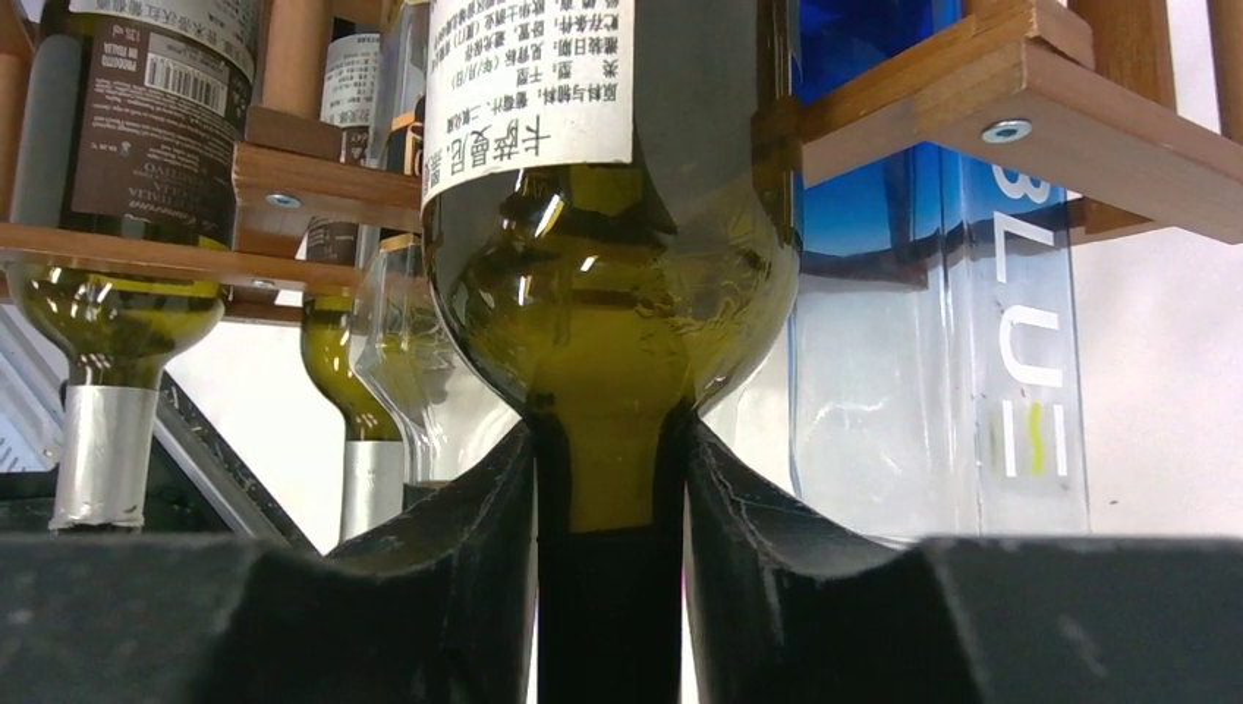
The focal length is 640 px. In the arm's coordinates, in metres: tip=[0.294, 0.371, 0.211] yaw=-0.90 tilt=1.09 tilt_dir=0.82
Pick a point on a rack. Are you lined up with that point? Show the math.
Rack: at (1054, 66)
Where the gripper would land if it went straight down: (611, 425)
Gap right in the image ≈ 0.085 m
Gap up in the image ≈ 0.054 m
Image right, in the arm's axes = (cos(yaw), sin(yaw)) = (cos(-0.90), sin(-0.90)) = (0.622, -0.783)
Image up, in the arm's axes = (-sin(yaw), cos(yaw)) = (0.783, 0.622)
Move = gap right * image right + gap up * image up = 0.085 * (0.622, -0.783) + 0.054 * (0.783, 0.622) = (0.095, -0.033) m
Target = tip + move = (0.294, 0.371) + (0.095, -0.033) = (0.389, 0.338) m
Length of the move = sqrt(0.095^2 + (-0.033)^2) = 0.101 m
Lined up (within 0.02 m)? 0.101 >= 0.02, so no
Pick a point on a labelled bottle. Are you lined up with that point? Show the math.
Labelled bottle: at (377, 455)
Where the gripper would land if it went straight down: (611, 425)
Gap right in the image ≈ -0.143 m
Gap up in the image ≈ -0.005 m
Image right, in the arm's axes = (cos(yaw), sin(yaw)) = (cos(-0.90), sin(-0.90)) = (0.622, -0.783)
Image up, in the arm's axes = (-sin(yaw), cos(yaw)) = (0.783, 0.622)
Move = gap right * image right + gap up * image up = -0.143 * (0.622, -0.783) + (-0.005) * (0.783, 0.622) = (-0.093, 0.109) m
Target = tip + move = (0.294, 0.371) + (-0.093, 0.109) = (0.201, 0.480) m
Length of the move = sqrt((-0.093)^2 + 0.109^2) = 0.143 m
Lined up (within 0.02 m)? 0.143 >= 0.02, so no
